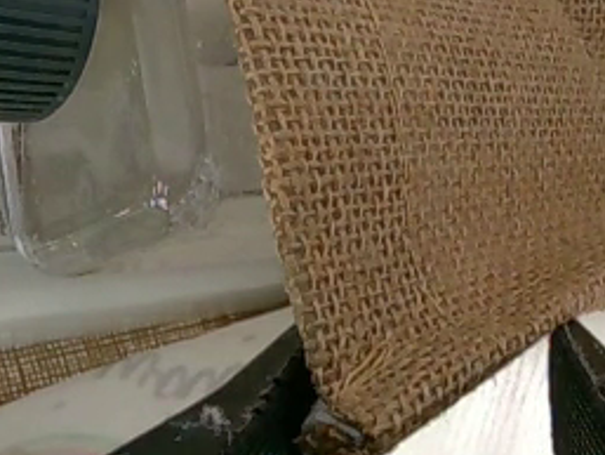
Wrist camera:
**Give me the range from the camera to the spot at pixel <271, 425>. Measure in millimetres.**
About 106 mm

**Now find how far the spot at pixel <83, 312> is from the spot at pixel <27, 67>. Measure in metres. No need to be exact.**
About 0.15 m

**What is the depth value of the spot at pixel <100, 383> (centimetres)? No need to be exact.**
About 28 cm

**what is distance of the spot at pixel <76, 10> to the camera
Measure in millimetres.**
About 113 mm

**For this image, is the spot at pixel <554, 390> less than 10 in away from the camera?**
Yes

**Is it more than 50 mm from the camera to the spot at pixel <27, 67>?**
Yes

